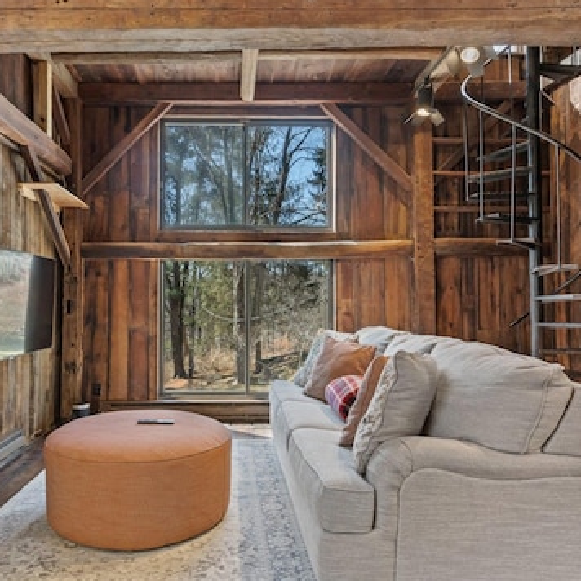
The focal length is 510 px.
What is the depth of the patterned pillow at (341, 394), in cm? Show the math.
Endpoints: (359, 376), (338, 417)
Actual size ≈ 28.0 cm
Size in the image = √((359 - 338)² + (417 - 376)²) = 46 px
Depth = focal length × actual size / size in the image = 510 × 28.0 / 46 = 310.4 cm
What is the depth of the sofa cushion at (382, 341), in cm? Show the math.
Endpoints: (355, 334), (404, 333)
Actual size ≈ 35.7 cm
Size in the image = √((404 - 355)² + (334 - 333)²) = 49 px
Depth = focal length × actual size / size in the image = 510 × 35.7 / 49 = 371.6 cm
